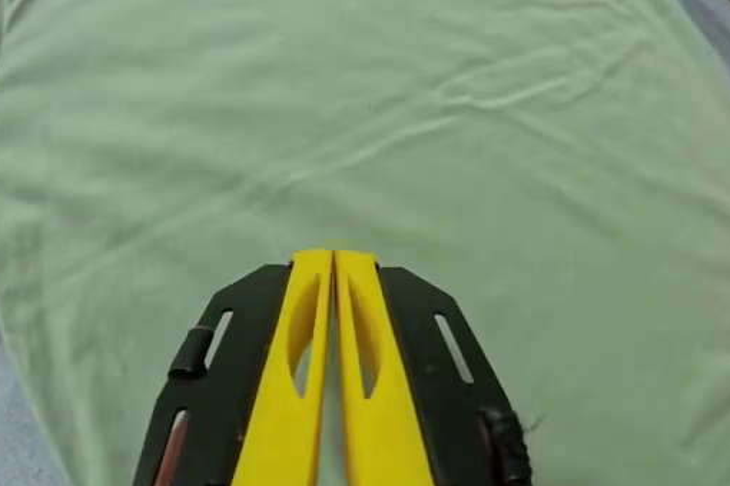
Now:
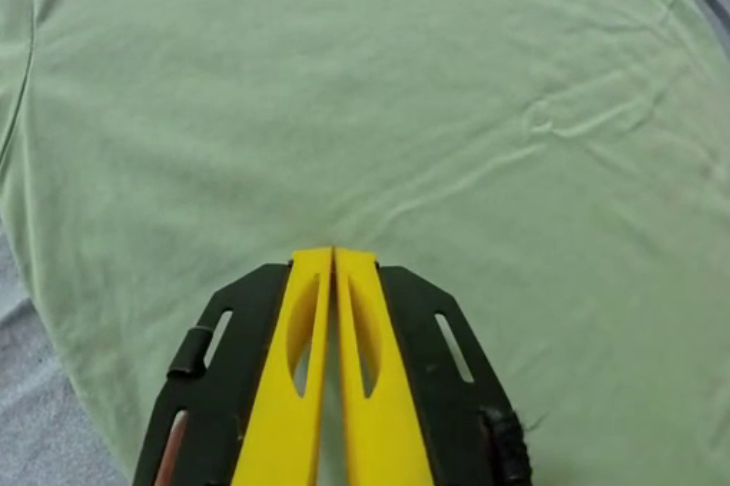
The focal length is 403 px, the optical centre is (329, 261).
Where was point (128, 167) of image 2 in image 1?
[61, 149]
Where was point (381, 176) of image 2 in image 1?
[278, 149]
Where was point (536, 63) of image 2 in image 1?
[458, 40]
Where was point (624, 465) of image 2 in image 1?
[563, 461]
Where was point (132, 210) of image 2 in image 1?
[61, 184]
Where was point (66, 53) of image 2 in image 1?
[25, 56]
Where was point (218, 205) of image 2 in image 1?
[129, 178]
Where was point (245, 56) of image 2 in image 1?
[168, 50]
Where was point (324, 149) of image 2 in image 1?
[226, 126]
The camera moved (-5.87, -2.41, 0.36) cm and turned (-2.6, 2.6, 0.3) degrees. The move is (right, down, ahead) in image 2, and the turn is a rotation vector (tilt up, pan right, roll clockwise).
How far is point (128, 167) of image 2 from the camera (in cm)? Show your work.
Same point in image 1: (61, 149)
Lens distortion: too large to triangulate
Estimated depth ≈ 16.9 cm
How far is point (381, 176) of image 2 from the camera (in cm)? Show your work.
Same point in image 1: (278, 149)
Lens distortion: small
Without the rotation = (278, 149) rotated by (2.6, -2.6, -0.3) degrees = (258, 129)
Parallax in x = 258 - 381 = -123 px
Pixels from centre = 258 - 329 = -71 px
Depth = (focal length * move right - pixels from centre * move ahead) / parallax = (403 * (-5.87) - (-71) * 0.36) / (-123) = (-2365.61 - (-25.56)) / (-123) = -2340.05 / (-123) = 19.0 cm
